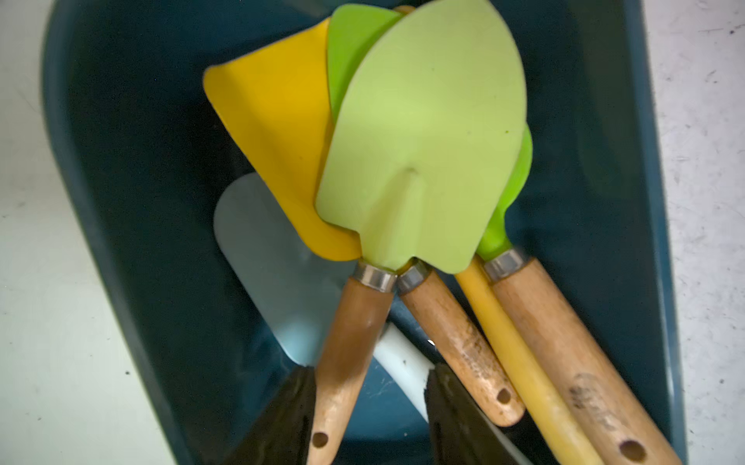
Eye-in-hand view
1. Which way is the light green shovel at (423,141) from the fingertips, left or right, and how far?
2.1 centimetres to the right
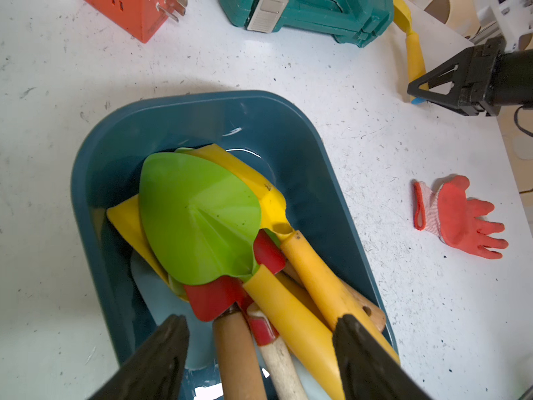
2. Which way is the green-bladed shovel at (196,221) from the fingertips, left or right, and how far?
3.9 centimetres to the left
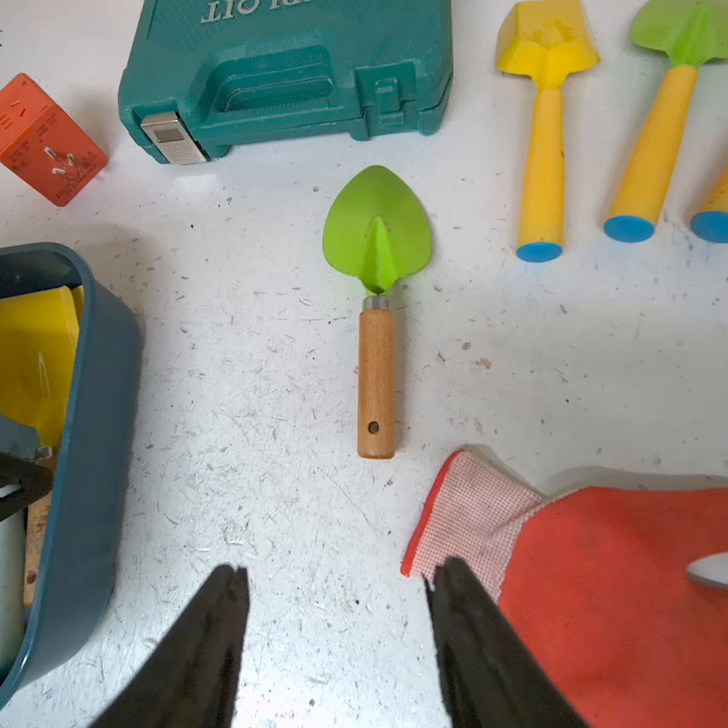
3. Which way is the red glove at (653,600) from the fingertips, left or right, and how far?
14.4 centimetres to the right
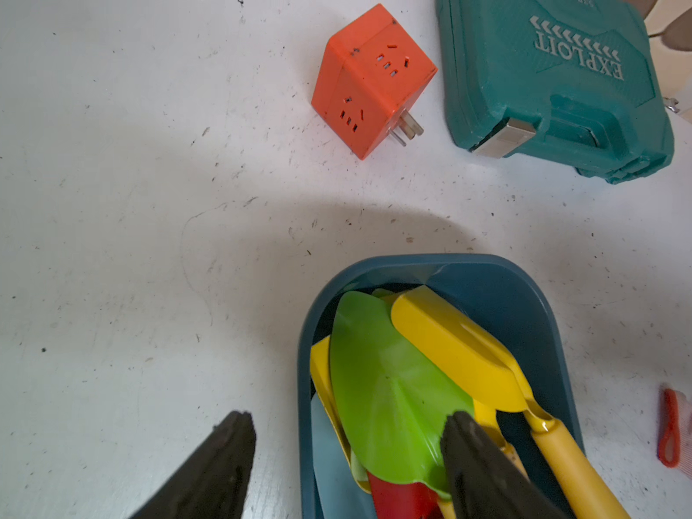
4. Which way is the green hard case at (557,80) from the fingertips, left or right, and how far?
18.6 centimetres to the right
